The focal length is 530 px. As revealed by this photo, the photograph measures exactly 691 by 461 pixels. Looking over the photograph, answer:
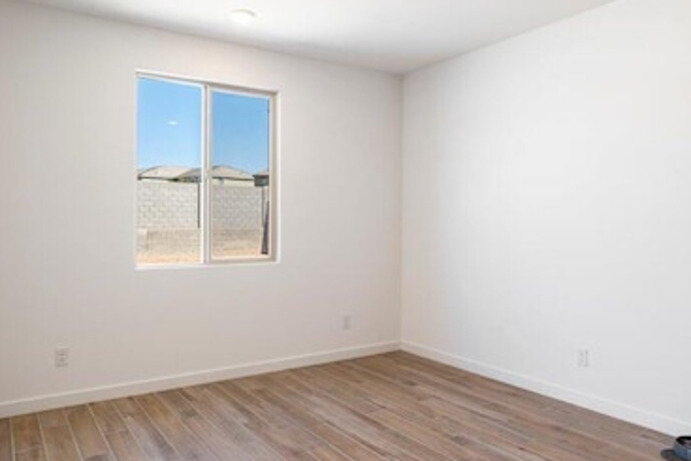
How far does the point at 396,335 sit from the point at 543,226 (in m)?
1.97

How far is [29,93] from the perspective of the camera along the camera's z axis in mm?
3485

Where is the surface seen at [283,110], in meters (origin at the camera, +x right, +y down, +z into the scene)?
(-0.53, -1.04, 4.57)

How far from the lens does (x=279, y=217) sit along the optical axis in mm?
4542

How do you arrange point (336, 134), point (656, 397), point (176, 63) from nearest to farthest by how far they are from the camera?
point (656, 397)
point (176, 63)
point (336, 134)

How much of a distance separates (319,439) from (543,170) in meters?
2.45

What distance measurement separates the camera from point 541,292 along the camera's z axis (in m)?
3.92

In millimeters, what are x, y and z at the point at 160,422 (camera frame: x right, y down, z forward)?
(-1150, 1196, 3325)

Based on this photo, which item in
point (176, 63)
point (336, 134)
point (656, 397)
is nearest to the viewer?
point (656, 397)

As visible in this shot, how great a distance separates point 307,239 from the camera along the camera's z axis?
15.4ft

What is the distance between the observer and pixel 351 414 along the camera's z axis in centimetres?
346

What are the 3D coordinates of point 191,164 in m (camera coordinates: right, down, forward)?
(-1.23, -0.53, 4.26)

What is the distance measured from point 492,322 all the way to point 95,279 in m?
3.01

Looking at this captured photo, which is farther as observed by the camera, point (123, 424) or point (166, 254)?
point (166, 254)

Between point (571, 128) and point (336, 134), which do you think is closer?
point (571, 128)

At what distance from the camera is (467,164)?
179 inches

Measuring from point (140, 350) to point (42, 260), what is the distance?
0.92 m

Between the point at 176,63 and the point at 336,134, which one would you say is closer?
the point at 176,63

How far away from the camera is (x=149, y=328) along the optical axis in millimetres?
3918

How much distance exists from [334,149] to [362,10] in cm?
145

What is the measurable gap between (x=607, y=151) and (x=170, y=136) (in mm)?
3169

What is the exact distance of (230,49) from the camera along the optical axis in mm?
4290

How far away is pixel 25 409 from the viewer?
3.44 m
